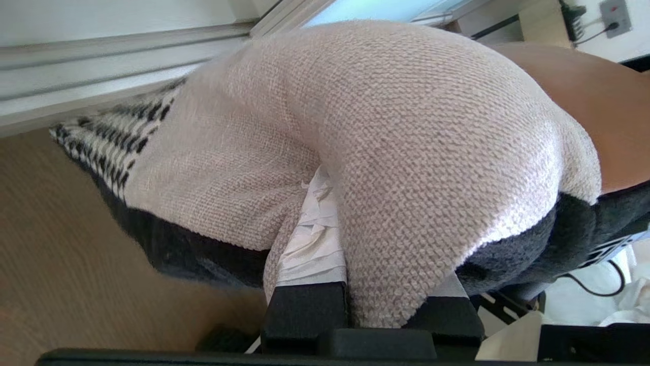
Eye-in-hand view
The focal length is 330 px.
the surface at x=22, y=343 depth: 51.0 centimetres
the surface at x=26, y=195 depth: 55.4 centimetres
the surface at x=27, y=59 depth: 54.6 centimetres
